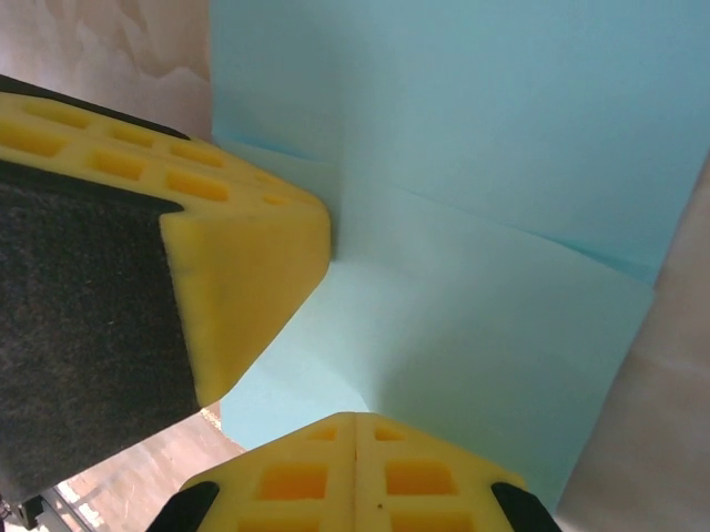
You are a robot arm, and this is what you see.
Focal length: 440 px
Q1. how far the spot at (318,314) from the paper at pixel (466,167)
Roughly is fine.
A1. Just about 0.05 m.

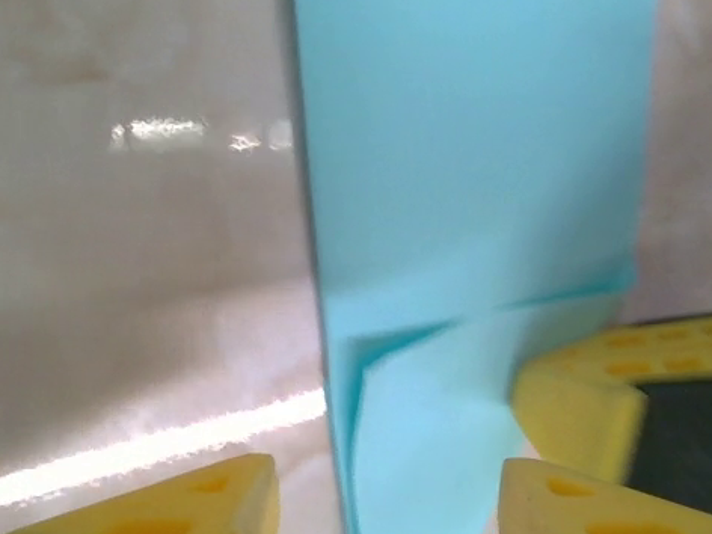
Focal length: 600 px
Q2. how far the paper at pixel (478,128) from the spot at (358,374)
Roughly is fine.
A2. Just about 0.06 m.

